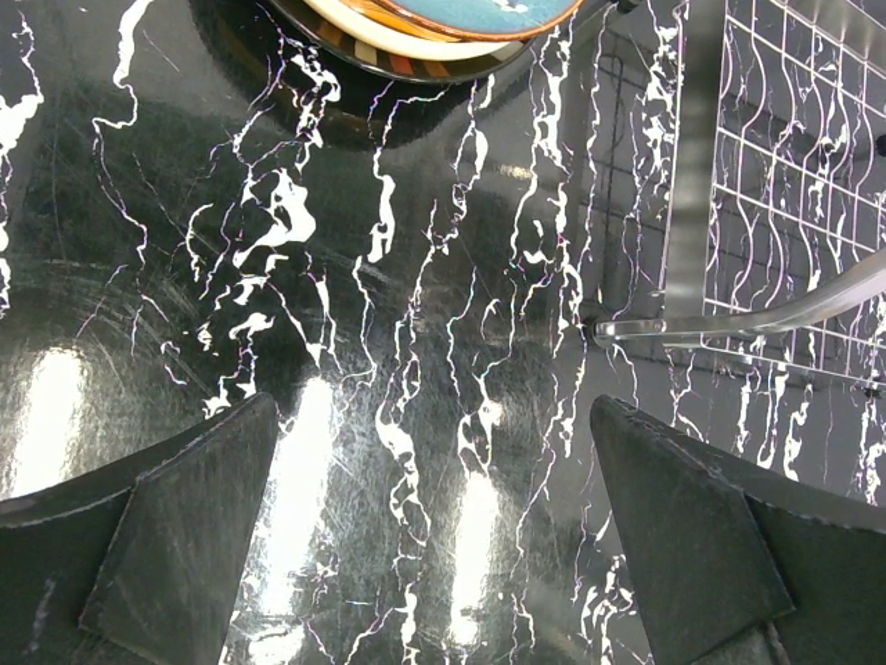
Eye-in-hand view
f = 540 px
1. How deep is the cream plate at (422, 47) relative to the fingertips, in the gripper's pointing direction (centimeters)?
about 21.0 cm
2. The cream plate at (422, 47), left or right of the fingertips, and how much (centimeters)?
1.1 cm to the left
